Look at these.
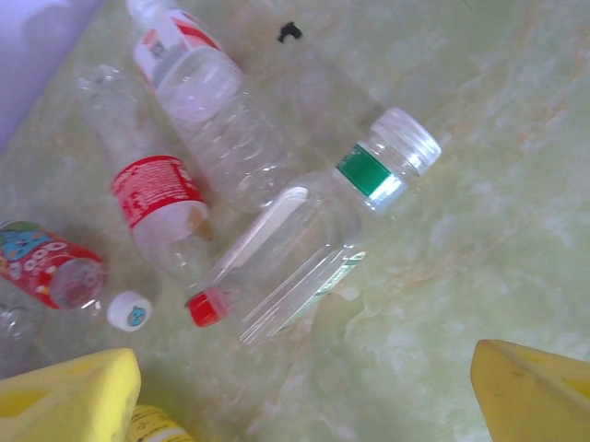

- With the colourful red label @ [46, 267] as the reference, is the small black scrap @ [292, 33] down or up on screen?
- Up.
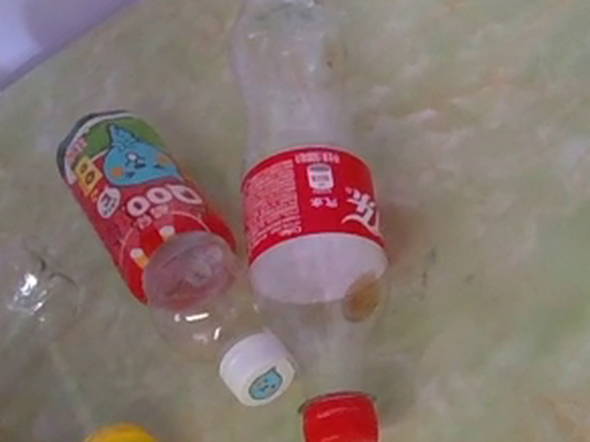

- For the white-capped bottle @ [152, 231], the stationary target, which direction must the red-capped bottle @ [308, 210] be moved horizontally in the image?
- Left.
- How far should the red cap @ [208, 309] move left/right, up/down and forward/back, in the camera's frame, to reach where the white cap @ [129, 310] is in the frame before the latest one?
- Left by 7.5 centimetres, then down by 1.2 centimetres, then forward by 4.0 centimetres.
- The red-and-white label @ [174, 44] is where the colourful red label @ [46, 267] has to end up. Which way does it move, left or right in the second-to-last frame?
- Right.
